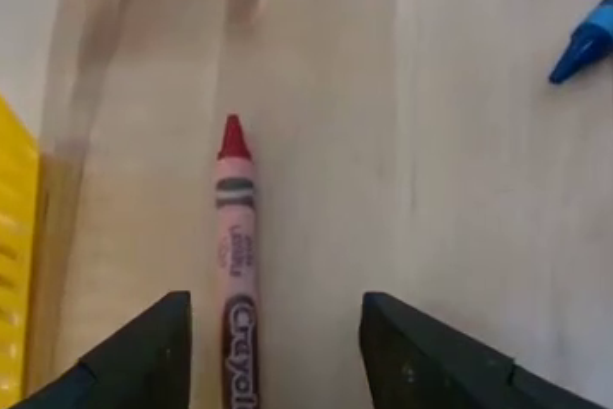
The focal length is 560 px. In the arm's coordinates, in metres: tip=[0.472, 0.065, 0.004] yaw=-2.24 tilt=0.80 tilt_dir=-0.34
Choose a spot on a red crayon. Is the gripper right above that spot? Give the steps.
Red crayon: pixel (237, 318)
Going straight down, the gripper lands at: (288, 323)
Offset right in the picture ≈ -0.009 m
Offset up in the picture ≈ 0.000 m
Picture right, in the arm's axes = (cos(yaw), sin(yaw)) = (cos(-2.24), sin(-2.24)) = (-0.620, -0.784)
Picture up, in the arm's axes = (-sin(yaw), cos(yaw)) = (0.784, -0.620)
Move = offset right × picture right + offset up × picture up = -0.009 × (-0.620, -0.784) + 0.000 × (0.784, -0.620) = (0.006, 0.007) m
New position = tip + move = (0.472, 0.065) + (0.006, 0.007) = (0.478, 0.072) m
Length of the move = √(0.006² + 0.007²) = 0.009 m
Lined up (within 0.02 m)? 0.009 < 0.02, so yes
